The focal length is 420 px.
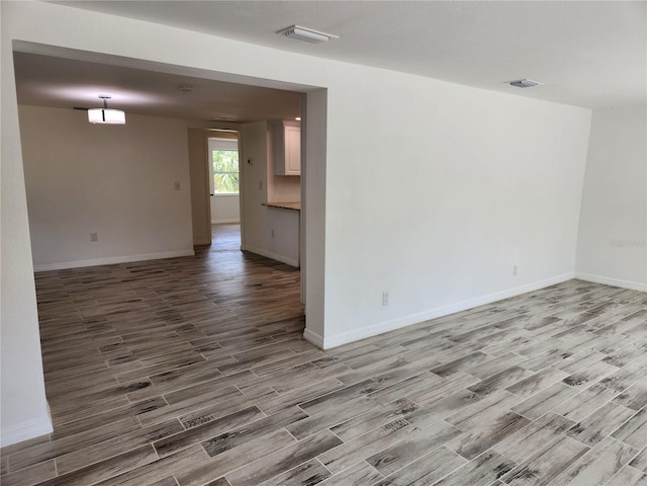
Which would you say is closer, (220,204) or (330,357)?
(330,357)

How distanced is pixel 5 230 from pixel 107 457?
1.27m

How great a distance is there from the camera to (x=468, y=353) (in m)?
3.44

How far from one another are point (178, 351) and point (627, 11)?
11.9 ft

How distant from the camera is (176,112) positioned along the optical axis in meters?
6.02

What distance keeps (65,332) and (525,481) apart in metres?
3.76

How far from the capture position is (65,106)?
5.62 meters

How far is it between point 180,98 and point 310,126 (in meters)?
2.15

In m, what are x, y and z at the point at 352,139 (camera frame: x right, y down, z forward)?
(0.23, -0.83, 3.34)

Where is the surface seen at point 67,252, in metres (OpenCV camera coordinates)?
(-3.76, 0.14, 6.11)

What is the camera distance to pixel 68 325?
393cm

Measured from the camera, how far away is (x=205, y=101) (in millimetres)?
4898

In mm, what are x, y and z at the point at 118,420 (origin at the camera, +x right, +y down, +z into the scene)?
(-1220, 1058, 2484)

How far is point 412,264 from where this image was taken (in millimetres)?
3965

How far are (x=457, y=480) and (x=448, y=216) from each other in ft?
8.59

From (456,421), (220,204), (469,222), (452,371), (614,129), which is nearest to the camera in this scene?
(456,421)

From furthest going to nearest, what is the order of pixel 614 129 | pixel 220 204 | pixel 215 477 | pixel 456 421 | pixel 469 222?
pixel 220 204
pixel 614 129
pixel 469 222
pixel 456 421
pixel 215 477

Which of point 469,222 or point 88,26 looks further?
point 469,222

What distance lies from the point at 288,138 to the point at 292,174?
59cm

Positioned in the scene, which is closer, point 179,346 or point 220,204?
point 179,346

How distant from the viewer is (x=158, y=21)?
2.33m

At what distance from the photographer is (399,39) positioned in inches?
102

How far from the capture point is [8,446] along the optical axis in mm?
2225
